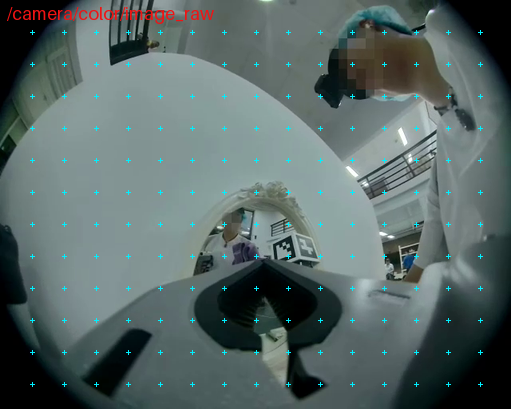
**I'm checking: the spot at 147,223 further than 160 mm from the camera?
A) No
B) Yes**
B)

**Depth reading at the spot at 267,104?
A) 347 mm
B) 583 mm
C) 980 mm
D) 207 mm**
C)

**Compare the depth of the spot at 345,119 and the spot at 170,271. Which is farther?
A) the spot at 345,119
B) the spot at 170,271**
A)

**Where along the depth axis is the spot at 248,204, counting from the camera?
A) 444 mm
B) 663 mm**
A)

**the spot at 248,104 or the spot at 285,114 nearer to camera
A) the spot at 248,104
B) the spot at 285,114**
A)

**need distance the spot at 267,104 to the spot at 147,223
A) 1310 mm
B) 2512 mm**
A)

